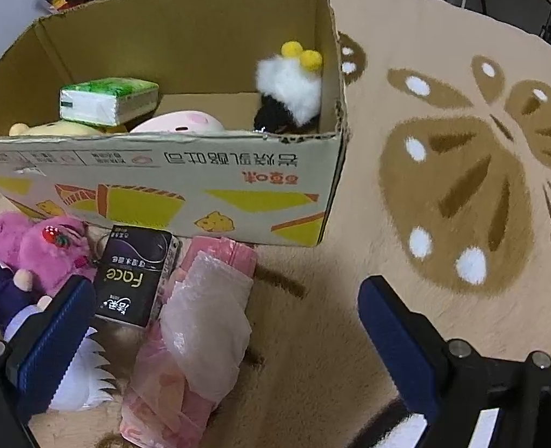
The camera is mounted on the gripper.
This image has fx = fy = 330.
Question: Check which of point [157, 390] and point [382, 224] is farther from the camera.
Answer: Point [382, 224].

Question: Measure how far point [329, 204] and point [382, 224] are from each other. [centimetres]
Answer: 7.3 cm.

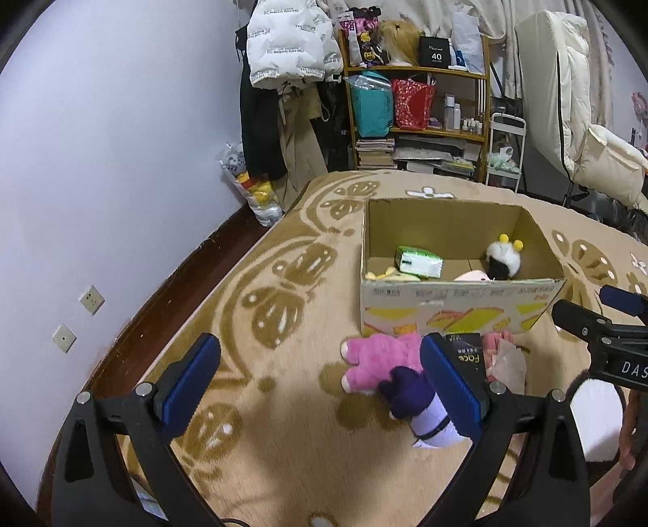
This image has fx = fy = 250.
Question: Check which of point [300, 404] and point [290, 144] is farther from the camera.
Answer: Point [290, 144].

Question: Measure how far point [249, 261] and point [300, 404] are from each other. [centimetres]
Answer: 28.8 cm.

